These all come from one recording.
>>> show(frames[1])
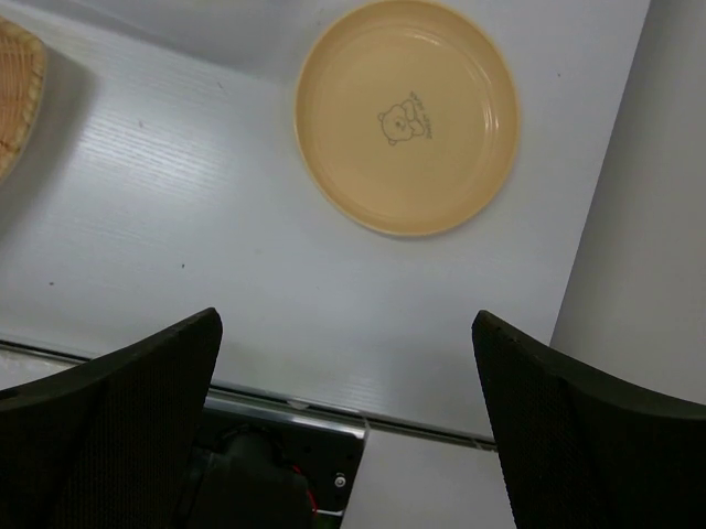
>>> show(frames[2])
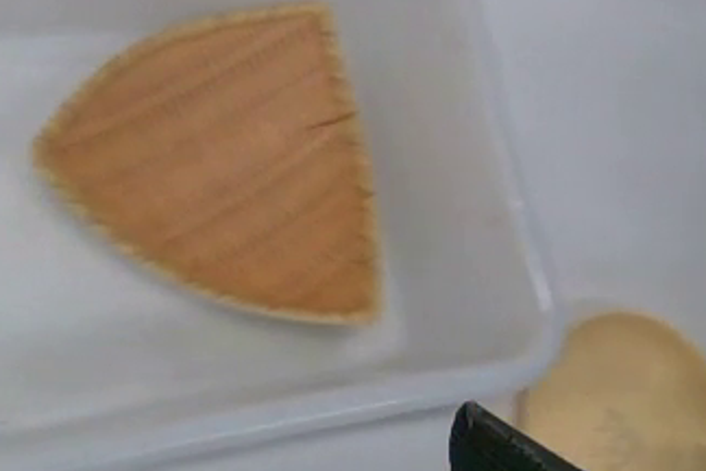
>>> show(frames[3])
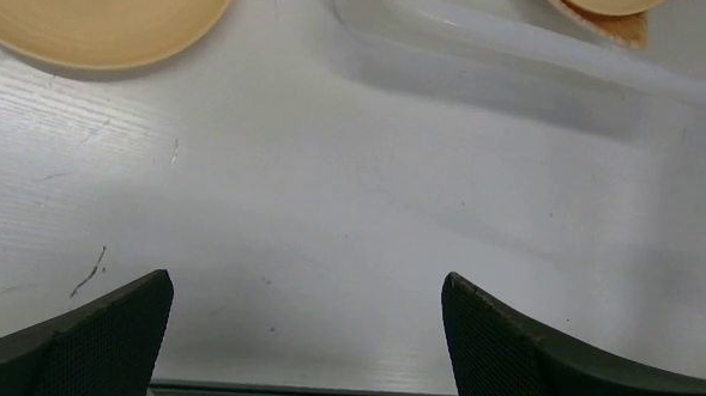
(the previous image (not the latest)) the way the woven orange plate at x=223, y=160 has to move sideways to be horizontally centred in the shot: right.
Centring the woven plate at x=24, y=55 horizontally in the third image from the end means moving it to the right.
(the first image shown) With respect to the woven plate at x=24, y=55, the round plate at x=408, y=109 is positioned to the right in the frame.
